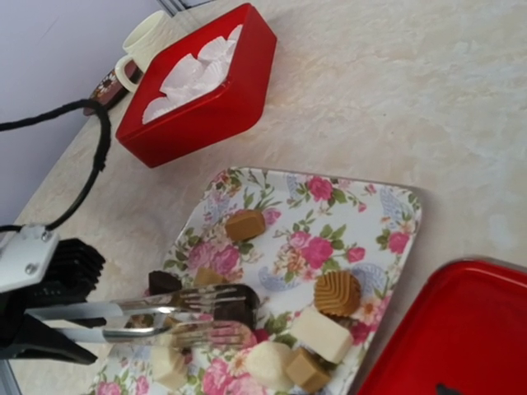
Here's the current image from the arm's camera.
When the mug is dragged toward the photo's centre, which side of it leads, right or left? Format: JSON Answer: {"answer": "right"}
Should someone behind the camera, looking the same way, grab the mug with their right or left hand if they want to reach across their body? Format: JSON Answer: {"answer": "right"}
